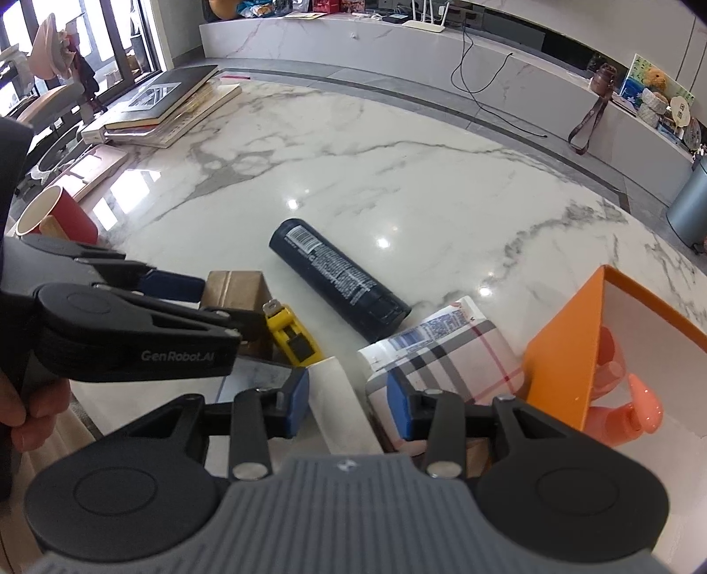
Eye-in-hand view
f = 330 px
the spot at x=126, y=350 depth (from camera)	0.088 metres
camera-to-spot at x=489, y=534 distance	0.038 metres
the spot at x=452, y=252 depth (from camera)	0.307 metres
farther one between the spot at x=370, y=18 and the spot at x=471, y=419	The spot at x=370, y=18
